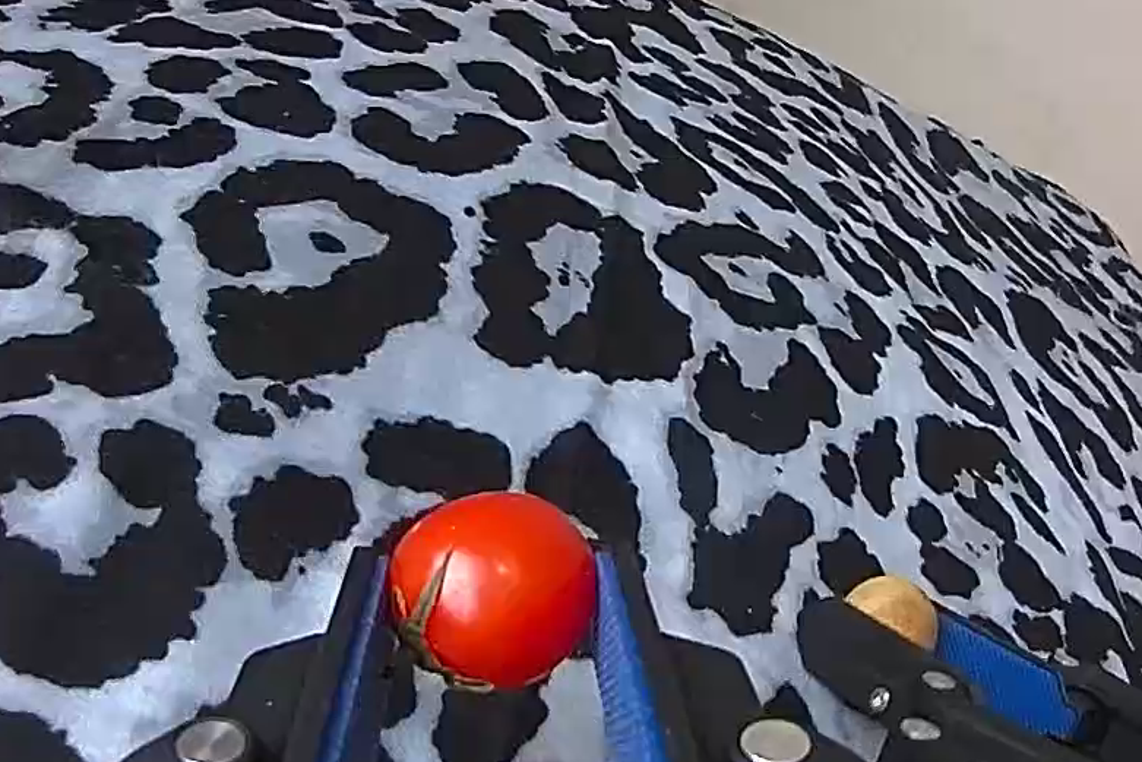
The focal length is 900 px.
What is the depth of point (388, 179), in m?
0.25
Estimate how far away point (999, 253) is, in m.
0.40
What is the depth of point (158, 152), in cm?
23.1
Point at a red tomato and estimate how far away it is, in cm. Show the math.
Location: (489, 581)
Endpoints: (389, 589), (595, 589)
Apparent size = 595 - 389 = 206 px
Physical size ≈ 2.7 cm
Depth = focal length × physical size / apparent size = 900 × 2.7 / 206 = 11.8 cm
